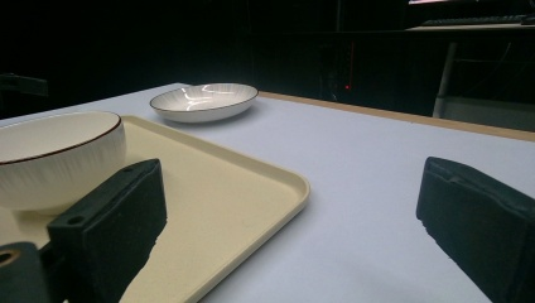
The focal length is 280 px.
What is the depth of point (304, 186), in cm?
23.1
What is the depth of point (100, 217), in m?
0.059
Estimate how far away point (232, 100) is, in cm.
51.1
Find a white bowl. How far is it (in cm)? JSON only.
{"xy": [223, 97], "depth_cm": 52.9}
